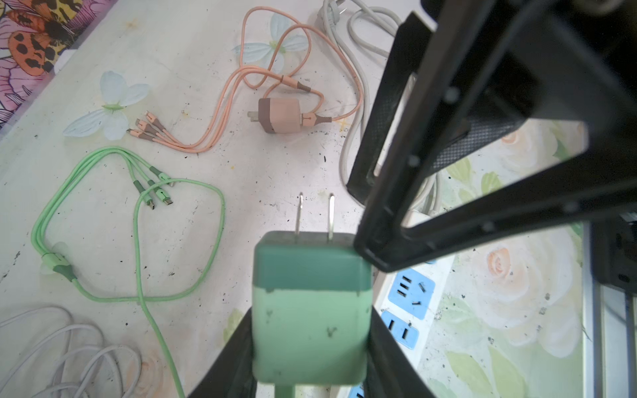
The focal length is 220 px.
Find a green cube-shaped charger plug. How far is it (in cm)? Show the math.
Location: (313, 277)
Edge pixels: (252, 307), (370, 310)
Apparent size = sqrt((370 - 252)**2 + (310 - 307)**2) = 118 px
Real size ~ 3.8 cm
Distance = focal length * real size / apparent size = 220 * 3.8 / 118 = 7.1 cm
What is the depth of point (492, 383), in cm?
20.6
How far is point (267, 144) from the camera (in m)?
0.28
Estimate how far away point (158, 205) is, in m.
0.26
